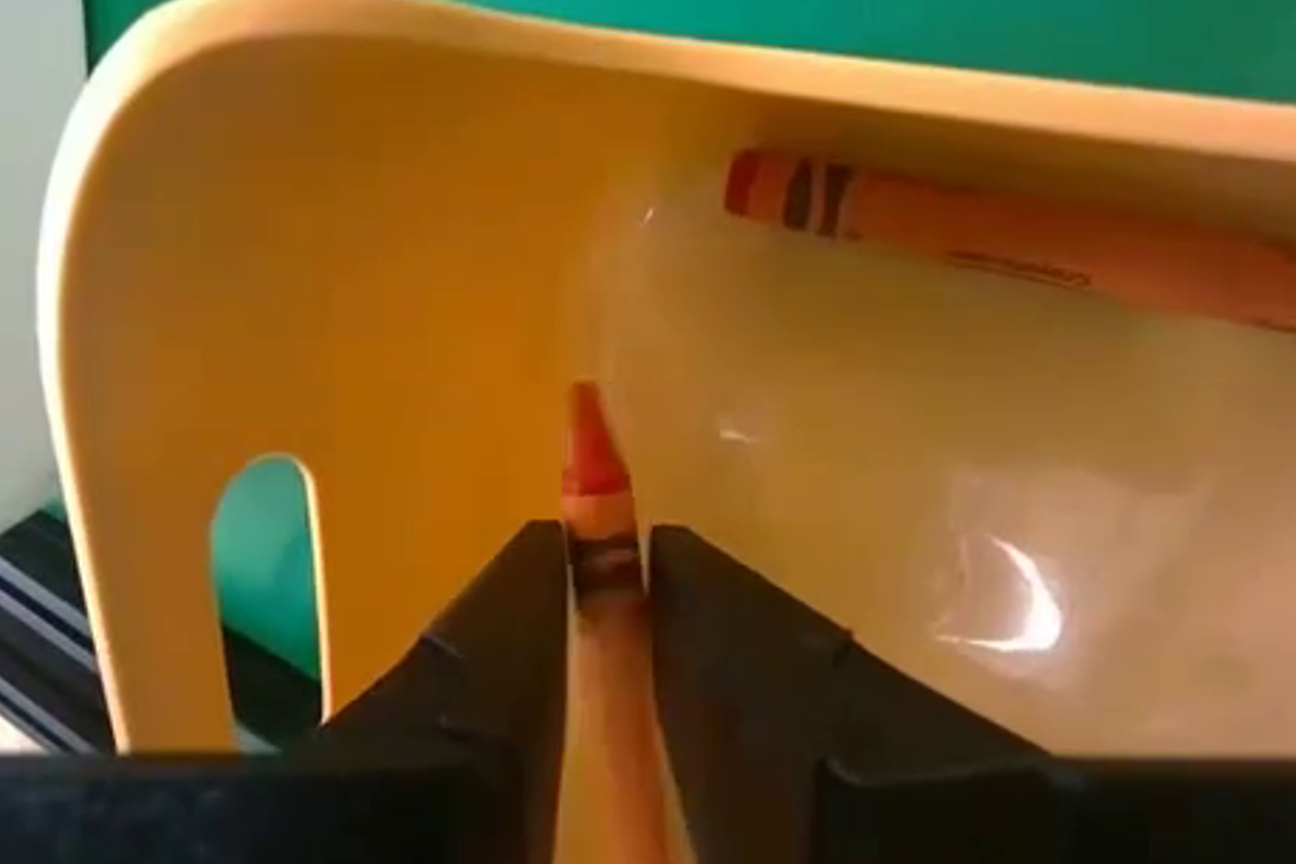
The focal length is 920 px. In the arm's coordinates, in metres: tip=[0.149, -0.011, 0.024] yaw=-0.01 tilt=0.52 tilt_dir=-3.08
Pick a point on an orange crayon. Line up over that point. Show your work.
Orange crayon: pixel (597, 498)
Going straight down, the gripper lands at: (711, 452)
Gap right in the image ≈ 0.002 m
Gap up in the image ≈ 0.013 m (measured in the arm's xy plane; from this camera angle, the point appears below the landing spot)
Image right, in the arm's axes = (cos(yaw), sin(yaw)) = (cos(-0.01), sin(-0.01)) = (1.000, -0.010)
Image up, in the arm's axes = (-sin(yaw), cos(yaw)) = (0.010, 1.000)
Move = gap right × image right + gap up × image up = 0.002 × (1.000, -0.010) + 0.013 × (0.010, 1.000) = (0.002, 0.013) m
New position = tip + move = (0.149, -0.011) + (0.002, 0.013) = (0.151, 0.002) m
Distance to move = √(0.002² + 0.013²) = 0.013 m
Lined up before moving (within 0.02 m)? 0.013 < 0.02, so yes
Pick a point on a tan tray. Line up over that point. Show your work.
Tan tray: pixel (320, 255)
Going straight down, the gripper lands at: (711, 452)
Gap right in the image ≈ -0.024 m
Gap up in the image ≈ 0.038 m
Image right, in the arm's axes = (cos(yaw), sin(yaw)) = (cos(-0.01), sin(-0.01)) = (1.000, -0.010)
Image up, in the arm's axes = (-sin(yaw), cos(yaw)) = (0.010, 1.000)
Move = gap right × image right + gap up × image up = -0.024 × (1.000, -0.010) + 0.038 × (0.010, 1.000) = (-0.024, 0.038) m
New position = tip + move = (0.149, -0.011) + (-0.024, 0.038) = (0.125, 0.027) m
Distance to move = √((-0.024)² + 0.038²) = 0.045 m
Lined up before moving (within 0.02 m)? 0.045 ≥ 0.02, so no
